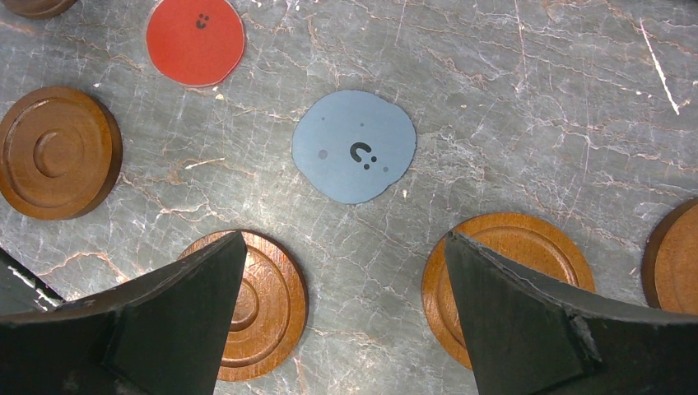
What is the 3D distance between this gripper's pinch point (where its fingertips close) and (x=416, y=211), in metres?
0.12

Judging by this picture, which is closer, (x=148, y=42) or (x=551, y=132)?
(x=551, y=132)

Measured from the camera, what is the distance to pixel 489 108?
0.822ft

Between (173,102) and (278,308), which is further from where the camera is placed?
(173,102)

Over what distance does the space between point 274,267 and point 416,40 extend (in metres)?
0.20

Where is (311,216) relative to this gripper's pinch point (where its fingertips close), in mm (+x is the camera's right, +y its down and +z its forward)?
(-25, -4, 115)

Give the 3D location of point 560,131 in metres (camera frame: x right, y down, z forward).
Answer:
(0.147, -0.046, 0.243)

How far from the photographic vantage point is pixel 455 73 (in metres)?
0.26

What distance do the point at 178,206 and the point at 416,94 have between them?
202mm

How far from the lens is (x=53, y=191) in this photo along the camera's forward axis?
285mm

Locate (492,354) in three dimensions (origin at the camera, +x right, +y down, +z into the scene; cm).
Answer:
(4.2, 4.5, 10.1)

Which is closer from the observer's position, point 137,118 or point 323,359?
point 323,359

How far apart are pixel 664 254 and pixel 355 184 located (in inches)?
7.92

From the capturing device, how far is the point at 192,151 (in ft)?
0.92

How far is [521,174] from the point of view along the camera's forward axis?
0.24 metres

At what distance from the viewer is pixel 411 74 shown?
0.850 feet

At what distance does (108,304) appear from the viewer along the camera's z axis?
7.4 centimetres

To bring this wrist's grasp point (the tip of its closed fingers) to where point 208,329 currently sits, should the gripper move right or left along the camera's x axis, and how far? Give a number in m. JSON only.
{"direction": "left", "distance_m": 0.042}

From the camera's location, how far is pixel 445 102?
25.5cm

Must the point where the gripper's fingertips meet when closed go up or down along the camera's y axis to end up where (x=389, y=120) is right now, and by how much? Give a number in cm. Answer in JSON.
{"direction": "up", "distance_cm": 7.3}

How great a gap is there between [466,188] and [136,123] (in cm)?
26.3

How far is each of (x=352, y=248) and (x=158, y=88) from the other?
203 millimetres

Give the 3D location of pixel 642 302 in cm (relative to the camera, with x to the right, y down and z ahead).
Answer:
(19.4, 6.8, 23.2)

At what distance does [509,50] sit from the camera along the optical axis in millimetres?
250

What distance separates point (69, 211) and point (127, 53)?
0.14 m
